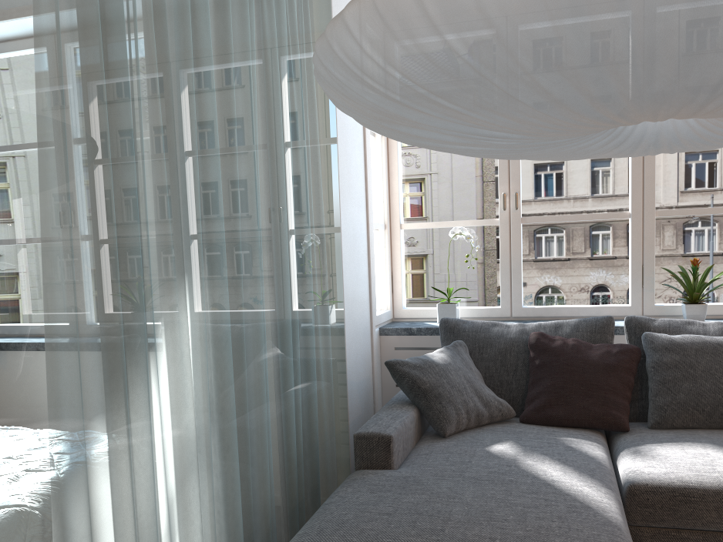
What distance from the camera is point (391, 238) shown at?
4.05 m

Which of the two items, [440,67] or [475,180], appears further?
[475,180]

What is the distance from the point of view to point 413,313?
403 cm

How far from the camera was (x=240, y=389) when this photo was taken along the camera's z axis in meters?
2.10

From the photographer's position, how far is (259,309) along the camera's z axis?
2252 millimetres

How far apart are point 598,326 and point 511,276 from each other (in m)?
0.77

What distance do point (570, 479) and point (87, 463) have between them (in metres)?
1.58

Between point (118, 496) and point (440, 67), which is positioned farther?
point (118, 496)

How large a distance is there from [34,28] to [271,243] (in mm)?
1154

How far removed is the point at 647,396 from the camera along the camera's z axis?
302 centimetres

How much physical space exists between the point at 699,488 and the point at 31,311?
6.91 feet

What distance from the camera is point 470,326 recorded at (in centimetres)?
336

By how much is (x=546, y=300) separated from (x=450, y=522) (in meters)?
58.3

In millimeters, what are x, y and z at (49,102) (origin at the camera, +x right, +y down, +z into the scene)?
(-610, -330, 1352)

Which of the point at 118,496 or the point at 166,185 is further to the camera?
the point at 166,185

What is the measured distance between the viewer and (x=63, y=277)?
1.36 meters

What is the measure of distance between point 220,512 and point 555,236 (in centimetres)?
5861

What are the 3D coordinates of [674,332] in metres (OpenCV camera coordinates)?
(1.41, 0.28, 3.08)

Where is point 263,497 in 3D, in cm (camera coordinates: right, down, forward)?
(-33, 76, 222)

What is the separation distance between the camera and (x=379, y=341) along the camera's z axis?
3.76m

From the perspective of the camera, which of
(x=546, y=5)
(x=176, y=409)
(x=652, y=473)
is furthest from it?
(x=652, y=473)

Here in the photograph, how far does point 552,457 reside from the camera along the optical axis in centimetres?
250

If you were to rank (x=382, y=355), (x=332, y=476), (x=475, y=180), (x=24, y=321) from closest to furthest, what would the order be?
(x=24, y=321), (x=332, y=476), (x=382, y=355), (x=475, y=180)
